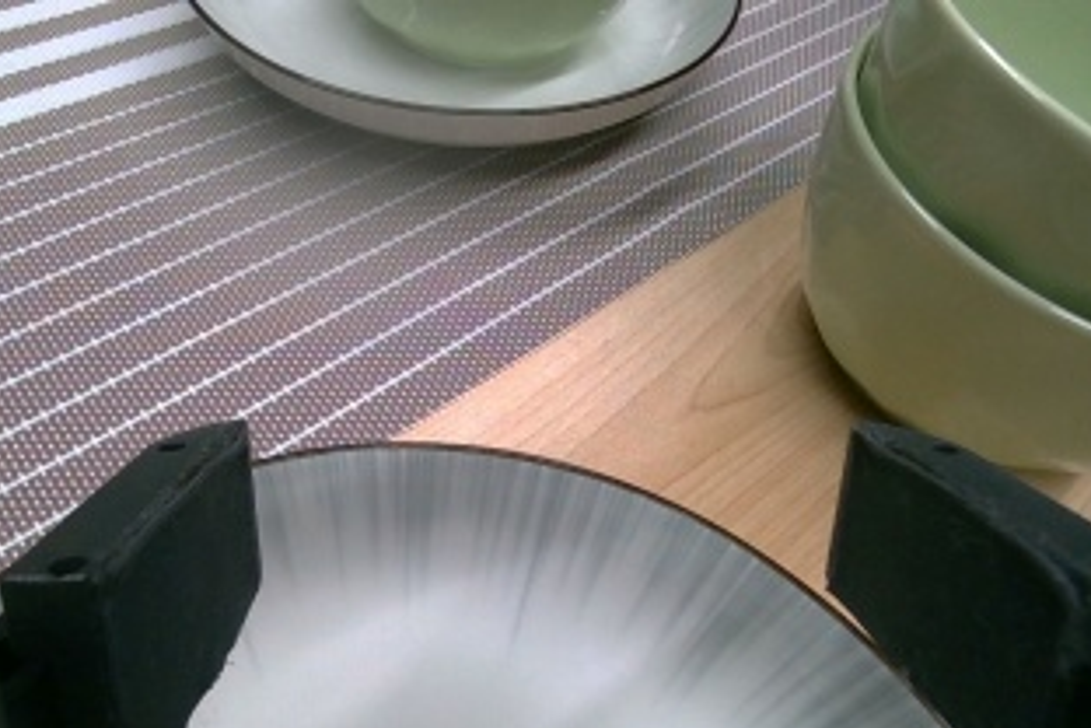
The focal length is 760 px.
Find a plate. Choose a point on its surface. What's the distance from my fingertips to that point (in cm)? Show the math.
Where the fingertips would meet: at (543, 466), depth ≈ 11.2 cm
Plate: at (309, 43), depth ≈ 24.3 cm
Ahead = object depth - fingertip depth = 24.3 - 11.2 = 13.1 cm
Right of the fingertips ≈ -6.3 cm
Down from the fingertips ≈ -12.8 cm
Total distance = sqrt(ahead^2 + right^2 + down^2) = sqrt(13.1^2 + (-6.3)^2 + (-12.8)^2) = 19.4 cm
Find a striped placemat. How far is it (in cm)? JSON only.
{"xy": [82, 253], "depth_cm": 19.5}
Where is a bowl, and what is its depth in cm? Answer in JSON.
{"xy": [970, 355], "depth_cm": 14.5}
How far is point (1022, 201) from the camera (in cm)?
12.3
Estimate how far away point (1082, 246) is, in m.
0.120
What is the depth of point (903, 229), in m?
0.142
